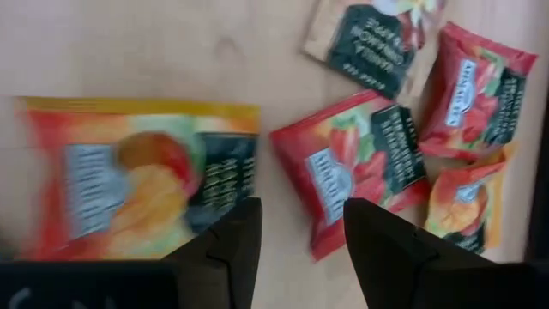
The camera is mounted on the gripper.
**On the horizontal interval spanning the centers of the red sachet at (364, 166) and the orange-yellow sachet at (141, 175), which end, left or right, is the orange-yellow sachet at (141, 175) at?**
left

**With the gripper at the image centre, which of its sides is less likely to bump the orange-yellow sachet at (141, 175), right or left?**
right

